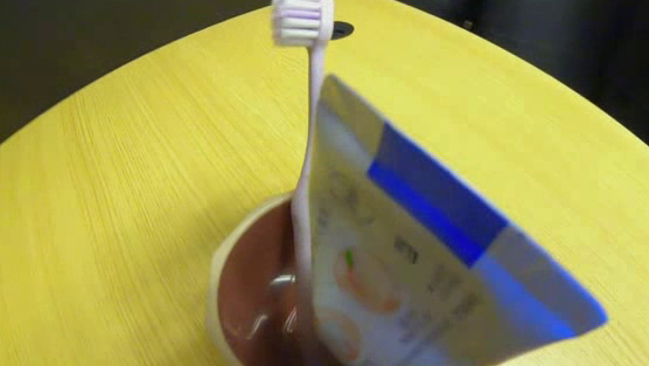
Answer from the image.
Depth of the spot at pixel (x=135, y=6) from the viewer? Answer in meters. 0.340 m
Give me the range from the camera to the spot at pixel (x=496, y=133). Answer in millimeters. 283 mm
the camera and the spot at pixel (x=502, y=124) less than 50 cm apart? yes
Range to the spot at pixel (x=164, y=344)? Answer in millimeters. 188 mm
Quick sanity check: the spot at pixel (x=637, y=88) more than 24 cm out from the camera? yes
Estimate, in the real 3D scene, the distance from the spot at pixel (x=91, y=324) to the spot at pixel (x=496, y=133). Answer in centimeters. 34.2 cm
